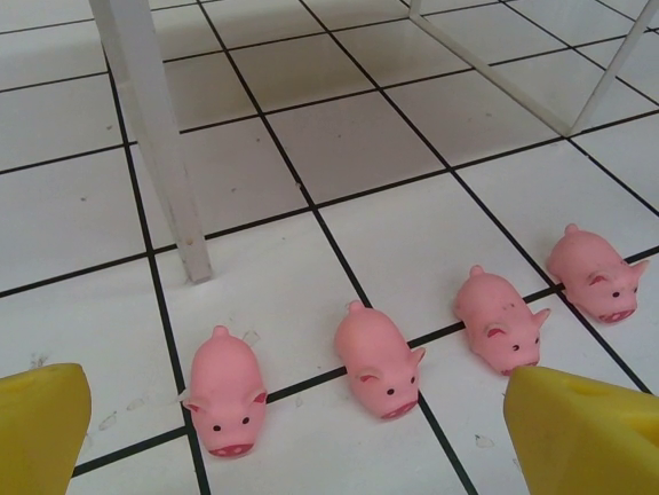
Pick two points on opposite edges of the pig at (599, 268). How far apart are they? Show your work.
Real size ~ 3.6 cm
Opposite edges: (579, 309), (611, 246)
Size in the image = sqrt((611 - 579)**2 + (309 - 246)**2) = 71 px
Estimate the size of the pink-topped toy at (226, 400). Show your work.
Real size ~ 4.6 cm
Opposite edges: (214, 454), (240, 339)
Size in the image = sqrt((240 - 214)**2 + (454 - 339)**2) = 118 px
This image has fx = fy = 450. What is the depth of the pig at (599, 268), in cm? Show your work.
Depth = focal length * real size / size in the image = 450 * 3.6 / 71 = 22.8 cm
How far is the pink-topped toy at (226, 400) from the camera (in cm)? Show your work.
Depth = focal length * real size / size in the image = 450 * 4.6 / 118 = 17.5 cm
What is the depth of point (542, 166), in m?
0.31
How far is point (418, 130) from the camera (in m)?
0.33
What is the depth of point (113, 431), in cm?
19.3
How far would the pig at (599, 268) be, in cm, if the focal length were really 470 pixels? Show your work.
Depth = focal length * real size / size in the image = 470 * 3.6 / 71 = 23.8 cm
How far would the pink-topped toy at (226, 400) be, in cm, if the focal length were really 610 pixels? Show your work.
Depth = focal length * real size / size in the image = 610 * 4.6 / 118 = 23.8 cm
